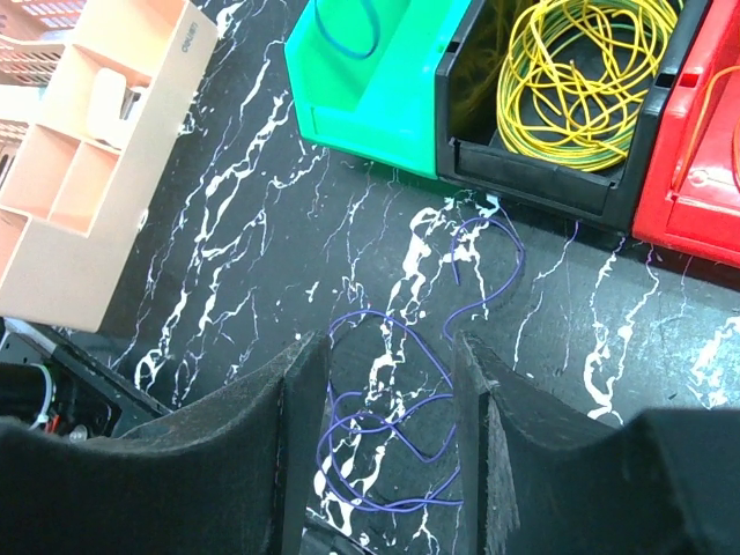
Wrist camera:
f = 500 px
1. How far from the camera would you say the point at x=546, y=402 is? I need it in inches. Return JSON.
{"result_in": 3.4}
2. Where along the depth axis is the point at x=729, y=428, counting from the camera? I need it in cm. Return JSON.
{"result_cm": 3.1}
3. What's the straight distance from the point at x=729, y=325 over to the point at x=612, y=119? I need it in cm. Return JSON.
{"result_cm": 13.7}
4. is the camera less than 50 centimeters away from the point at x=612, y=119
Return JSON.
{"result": true}
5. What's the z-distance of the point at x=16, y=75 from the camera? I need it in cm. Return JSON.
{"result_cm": 63.2}
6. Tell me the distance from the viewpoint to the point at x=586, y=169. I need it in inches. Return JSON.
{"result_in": 11.2}
